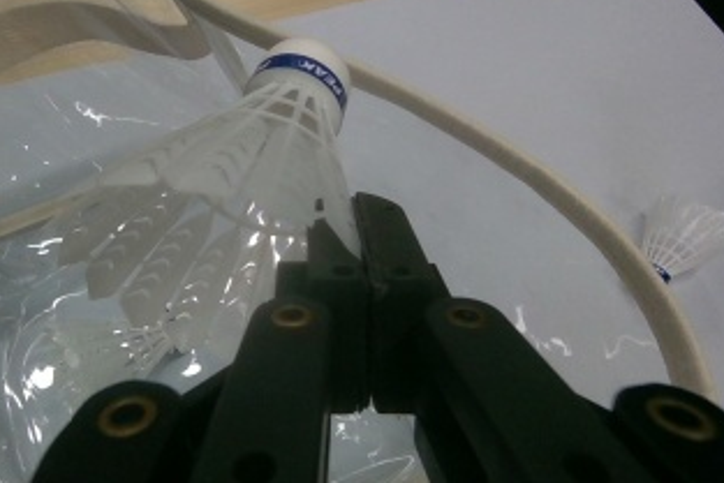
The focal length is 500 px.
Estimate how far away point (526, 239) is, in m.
0.385
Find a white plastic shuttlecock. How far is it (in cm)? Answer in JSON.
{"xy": [690, 232], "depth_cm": 37.1}
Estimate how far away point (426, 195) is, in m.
0.380
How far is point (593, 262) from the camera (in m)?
0.391
